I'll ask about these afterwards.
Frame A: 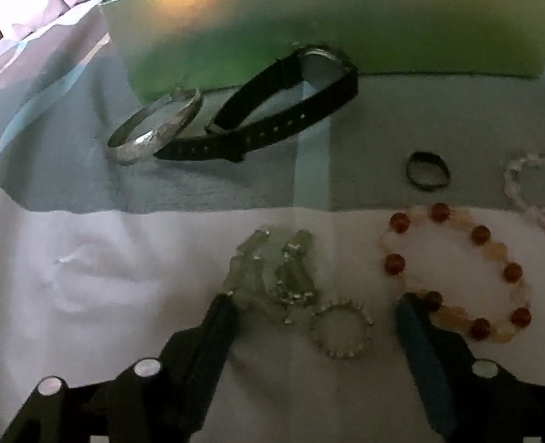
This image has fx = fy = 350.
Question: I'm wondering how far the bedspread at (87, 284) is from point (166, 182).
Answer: 60 millimetres

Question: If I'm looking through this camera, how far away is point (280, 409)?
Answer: 101 millimetres

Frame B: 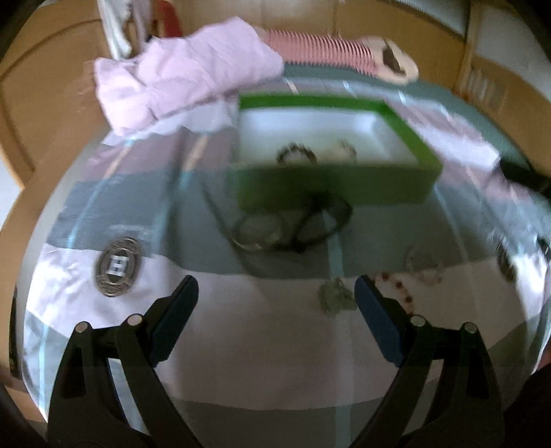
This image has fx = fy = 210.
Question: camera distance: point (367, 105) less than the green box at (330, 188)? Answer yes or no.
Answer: No

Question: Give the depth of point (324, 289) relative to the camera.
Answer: 201 millimetres

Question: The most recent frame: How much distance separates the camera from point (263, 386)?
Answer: 142 millimetres

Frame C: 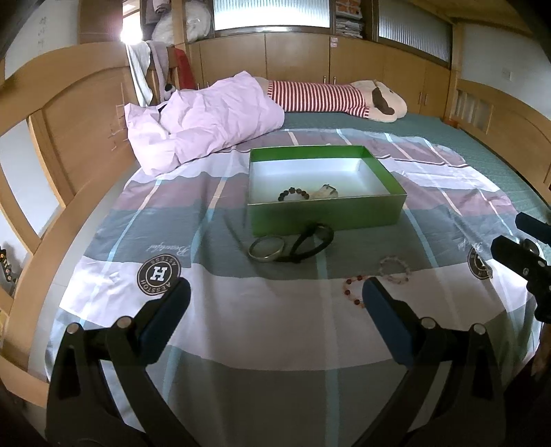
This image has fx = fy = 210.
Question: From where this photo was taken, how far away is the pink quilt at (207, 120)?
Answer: 575 millimetres

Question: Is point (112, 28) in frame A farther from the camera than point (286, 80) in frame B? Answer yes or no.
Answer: No

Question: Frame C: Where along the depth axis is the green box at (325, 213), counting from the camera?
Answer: 330 millimetres

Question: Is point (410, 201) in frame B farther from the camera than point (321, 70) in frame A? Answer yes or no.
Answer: Yes

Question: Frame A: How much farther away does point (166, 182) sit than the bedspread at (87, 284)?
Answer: 25 millimetres

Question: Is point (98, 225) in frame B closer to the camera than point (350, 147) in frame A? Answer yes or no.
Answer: No

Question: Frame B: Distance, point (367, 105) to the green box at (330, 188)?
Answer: 246 millimetres

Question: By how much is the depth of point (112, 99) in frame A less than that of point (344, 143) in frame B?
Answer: 46 millimetres

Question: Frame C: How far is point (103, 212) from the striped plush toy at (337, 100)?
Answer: 1100 millimetres

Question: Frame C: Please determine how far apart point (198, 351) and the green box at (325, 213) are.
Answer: 270 millimetres

